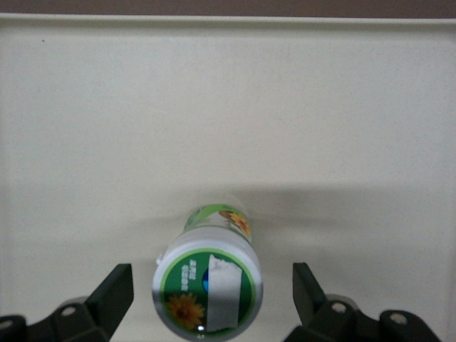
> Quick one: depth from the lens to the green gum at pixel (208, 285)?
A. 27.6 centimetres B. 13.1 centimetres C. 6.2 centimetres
B.
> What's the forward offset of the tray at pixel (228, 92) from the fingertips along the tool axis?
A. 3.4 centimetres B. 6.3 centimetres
B.
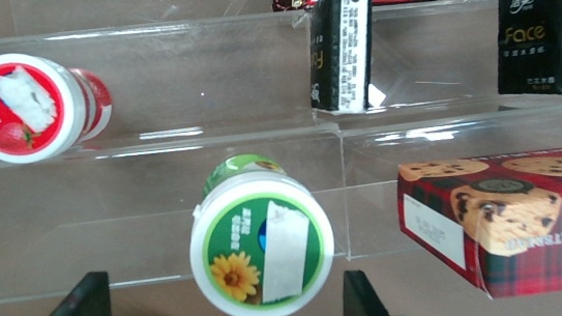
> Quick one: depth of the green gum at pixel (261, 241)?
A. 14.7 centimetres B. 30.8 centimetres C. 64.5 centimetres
A.
